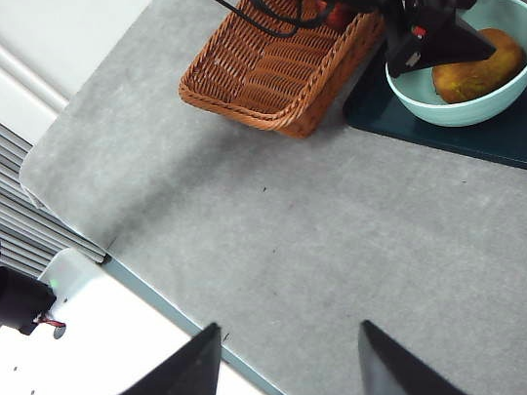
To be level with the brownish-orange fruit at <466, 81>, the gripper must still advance 276 mm.
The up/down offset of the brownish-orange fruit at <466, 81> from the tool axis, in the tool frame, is 55 mm up.
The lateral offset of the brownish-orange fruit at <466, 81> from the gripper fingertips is 145 mm right.
